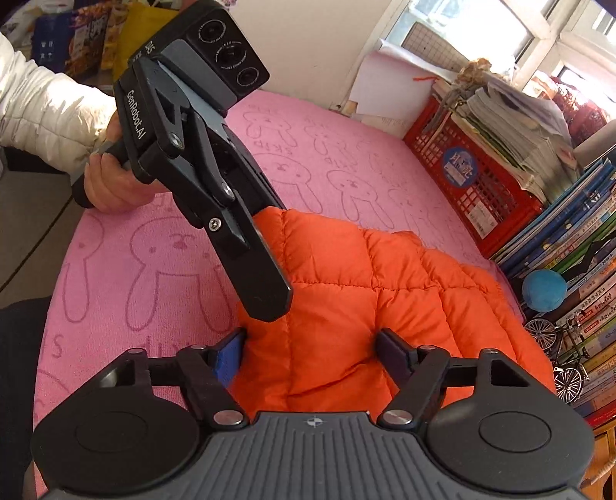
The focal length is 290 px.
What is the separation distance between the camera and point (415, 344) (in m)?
0.149

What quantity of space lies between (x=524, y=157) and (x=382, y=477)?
46.2cm

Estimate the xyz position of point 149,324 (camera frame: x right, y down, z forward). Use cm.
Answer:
(-10.5, 3.7, 16.0)

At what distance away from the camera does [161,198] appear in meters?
0.223

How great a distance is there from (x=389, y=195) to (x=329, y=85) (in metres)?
0.307

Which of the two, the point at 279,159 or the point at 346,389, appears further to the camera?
the point at 279,159

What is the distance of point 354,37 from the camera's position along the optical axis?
43.0 cm

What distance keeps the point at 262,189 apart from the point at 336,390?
5.04 inches

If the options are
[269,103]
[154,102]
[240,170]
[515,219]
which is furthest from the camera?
[269,103]

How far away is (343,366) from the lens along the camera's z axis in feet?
0.432

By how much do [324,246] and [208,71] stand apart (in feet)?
0.472

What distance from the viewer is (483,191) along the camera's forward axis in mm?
450

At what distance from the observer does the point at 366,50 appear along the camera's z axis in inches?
18.03

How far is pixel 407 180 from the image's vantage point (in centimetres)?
47.8

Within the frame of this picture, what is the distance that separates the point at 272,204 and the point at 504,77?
553mm

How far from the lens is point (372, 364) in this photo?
13.7 centimetres

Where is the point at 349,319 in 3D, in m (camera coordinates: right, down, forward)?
(0.019, 0.029, 0.152)

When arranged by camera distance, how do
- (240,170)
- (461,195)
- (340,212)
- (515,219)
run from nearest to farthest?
(240,170) → (340,212) → (515,219) → (461,195)

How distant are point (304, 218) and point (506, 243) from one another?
15.74 inches

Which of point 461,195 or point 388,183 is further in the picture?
point 461,195

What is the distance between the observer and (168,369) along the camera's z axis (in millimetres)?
77

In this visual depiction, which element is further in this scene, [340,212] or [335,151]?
[335,151]

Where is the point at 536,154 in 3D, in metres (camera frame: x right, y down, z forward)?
(0.333, -0.166, 0.311)
